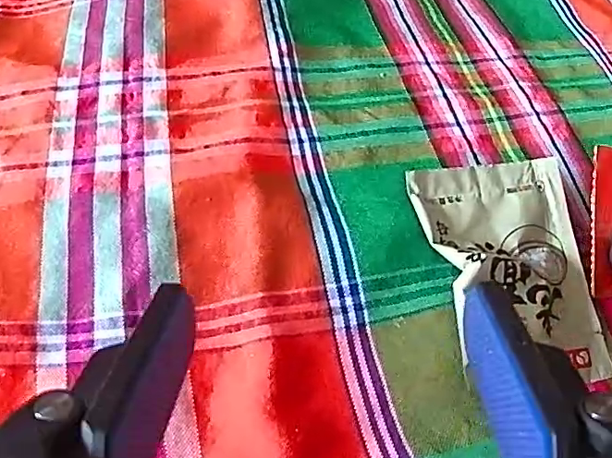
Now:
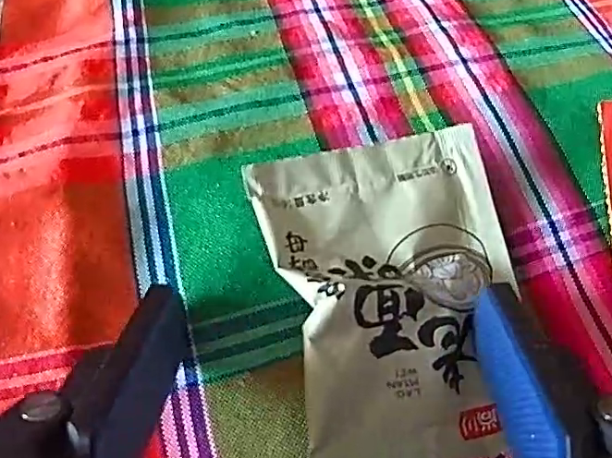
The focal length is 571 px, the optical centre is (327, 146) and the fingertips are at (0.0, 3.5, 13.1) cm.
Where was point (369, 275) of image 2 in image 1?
[495, 252]
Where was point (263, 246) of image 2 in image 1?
[417, 228]
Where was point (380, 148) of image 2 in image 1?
[492, 168]
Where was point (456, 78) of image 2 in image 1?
[531, 126]
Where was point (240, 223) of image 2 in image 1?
[394, 212]
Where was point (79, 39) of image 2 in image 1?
[241, 61]
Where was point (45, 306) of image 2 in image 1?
[242, 262]
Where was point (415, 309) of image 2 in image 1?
[525, 277]
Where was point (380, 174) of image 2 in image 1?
[495, 187]
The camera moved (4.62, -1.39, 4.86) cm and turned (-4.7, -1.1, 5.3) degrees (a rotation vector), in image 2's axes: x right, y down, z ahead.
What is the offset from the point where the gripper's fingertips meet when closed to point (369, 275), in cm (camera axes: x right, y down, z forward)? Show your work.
Same point in image 1: (495, 252)
Lens distortion: small
With the camera's turn undone = (495, 252) rotated by (4.7, 1.1, -5.3) degrees = (512, 188)
Parallax in x = 512 - 369 = 143 px
Pixels from centre = 512 - 327 = 185 px
Depth = (focal length * move right - pixels from centre * move ahead) / parallax = (571 * 4.62 - 185 * 4.86) / 143 = (2638.02 - 899.1) / 143 = 1738.92 / 143 = 12.2 cm
Right of the camera = (x - centre x) * depth / focal length = (369 - 327) * 12.2 / 571 = 0.9 cm
Down from the camera = (y - centre y) * depth / focal length = (275 - 146) * 12.2 / 571 = 2.8 cm
Offset = (right, down, depth) - fingertips = (0.9, 2.8, 12.2) - (0.0, 3.5, 13.1) = (0.9, -0.7, -0.9) cm
If I closed now, would that point be between the fingertips? yes
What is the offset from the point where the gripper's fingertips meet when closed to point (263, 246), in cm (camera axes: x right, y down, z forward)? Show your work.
Same point in image 1: (417, 228)
Lens distortion: small
With the camera's turn undone = (417, 228) rotated by (4.7, 1.1, -5.3) degrees = (433, 172)
Parallax in x = 433 - 263 = 170 px
Pixels from centre = 433 - 327 = 106 px
Depth = (focal length * move right - pixels from centre * move ahead) / parallax = (571 * 4.62 - 106 * 4.86) / 170 = (2638.02 - 515.16) / 170 = 2122.86 / 170 = 12.5 cm
Right of the camera = (x - centre x) * depth / focal length = (263 - 327) * 12.5 / 571 = -1.4 cm
Down from the camera = (y - centre y) * depth / focal length = (246 - 146) * 12.5 / 571 = 2.2 cm
Offset = (right, down, depth) - fingertips = (-1.4, 2.2, 12.5) - (0.0, 3.5, 13.1) = (-1.4, -1.3, -0.6) cm
If I closed now, would that point be between the fingertips? maybe
